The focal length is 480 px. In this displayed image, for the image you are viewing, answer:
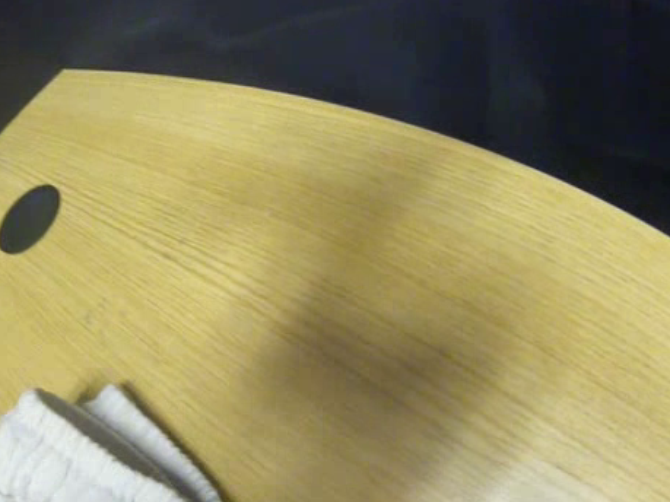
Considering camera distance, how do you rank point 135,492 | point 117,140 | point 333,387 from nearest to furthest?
1. point 135,492
2. point 333,387
3. point 117,140

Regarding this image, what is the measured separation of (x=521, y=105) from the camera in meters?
0.549

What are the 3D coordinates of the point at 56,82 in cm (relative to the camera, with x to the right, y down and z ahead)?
(-22.8, -18.7, 34.3)

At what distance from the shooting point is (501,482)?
0.131m

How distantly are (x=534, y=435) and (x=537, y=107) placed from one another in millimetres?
541

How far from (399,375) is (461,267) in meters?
0.054

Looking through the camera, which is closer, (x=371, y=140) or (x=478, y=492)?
(x=478, y=492)

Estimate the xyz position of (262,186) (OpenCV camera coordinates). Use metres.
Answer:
(-0.033, -0.035, 0.219)

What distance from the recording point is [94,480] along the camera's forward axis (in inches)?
4.97

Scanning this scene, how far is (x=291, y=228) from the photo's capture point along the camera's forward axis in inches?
7.91

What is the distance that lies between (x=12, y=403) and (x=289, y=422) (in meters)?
0.139

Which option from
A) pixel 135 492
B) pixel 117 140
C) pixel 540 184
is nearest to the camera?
pixel 135 492

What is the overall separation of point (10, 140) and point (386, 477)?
37.2 centimetres

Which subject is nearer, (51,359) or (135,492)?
(135,492)

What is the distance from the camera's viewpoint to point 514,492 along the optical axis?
0.128 m

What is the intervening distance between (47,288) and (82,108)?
0.589 feet

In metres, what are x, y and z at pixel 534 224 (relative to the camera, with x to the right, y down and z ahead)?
(0.085, -0.017, 0.185)

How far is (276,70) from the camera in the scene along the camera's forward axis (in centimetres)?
46.1

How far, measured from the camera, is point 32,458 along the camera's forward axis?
0.426 feet

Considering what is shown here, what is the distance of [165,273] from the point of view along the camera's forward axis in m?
0.198

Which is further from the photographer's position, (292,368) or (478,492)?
(292,368)

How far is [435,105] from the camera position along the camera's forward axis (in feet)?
1.768

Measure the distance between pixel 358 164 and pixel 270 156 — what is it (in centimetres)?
4.4
